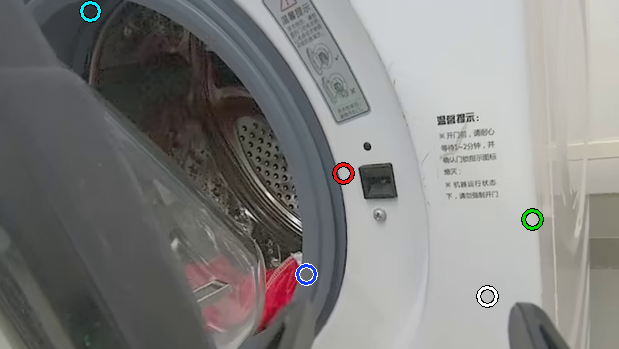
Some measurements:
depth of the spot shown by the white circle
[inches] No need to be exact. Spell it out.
eleven inches

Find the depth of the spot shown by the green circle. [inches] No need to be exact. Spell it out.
ten inches

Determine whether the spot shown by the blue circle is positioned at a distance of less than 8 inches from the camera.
no

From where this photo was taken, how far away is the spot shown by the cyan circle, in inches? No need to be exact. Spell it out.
eighteen inches

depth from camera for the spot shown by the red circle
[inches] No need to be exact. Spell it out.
thirteen inches

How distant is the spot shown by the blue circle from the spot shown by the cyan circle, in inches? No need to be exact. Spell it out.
eleven inches

